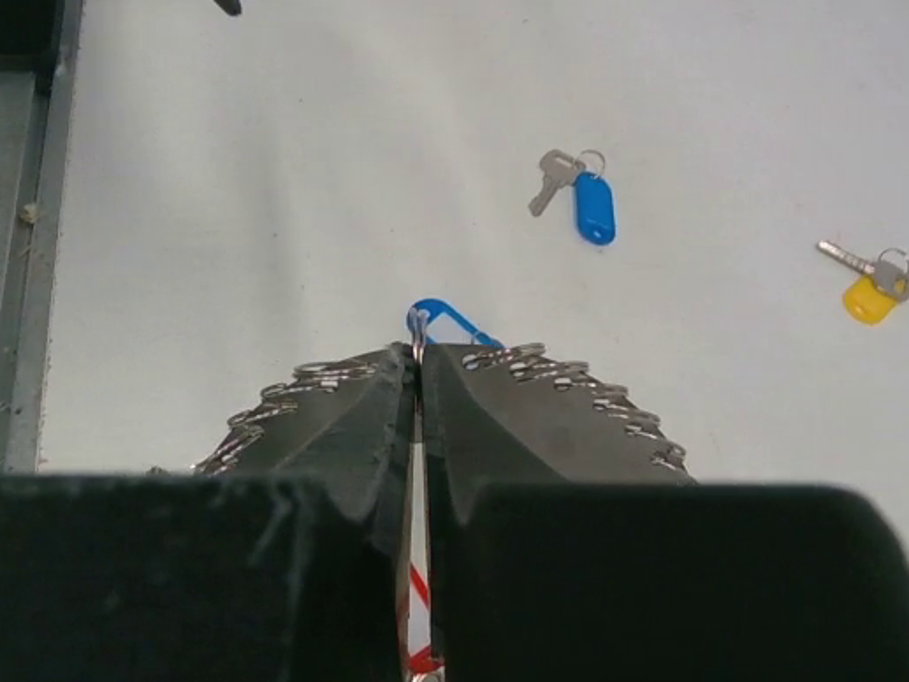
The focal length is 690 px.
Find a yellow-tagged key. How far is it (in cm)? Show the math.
Location: (864, 301)
Endpoints: (851, 288), (885, 317)
Size in pixels = √((885 - 851)² + (317 - 288)²) = 45 px
Physical size ≈ 2.2 cm
Depth = focal length · physical size / size in pixels = 690 · 2.2 / 45 = 33.7 cm
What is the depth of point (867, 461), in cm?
30.6
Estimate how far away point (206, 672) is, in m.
0.03
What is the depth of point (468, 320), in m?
0.31
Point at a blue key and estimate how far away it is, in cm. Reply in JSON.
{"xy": [593, 194], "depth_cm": 36.5}
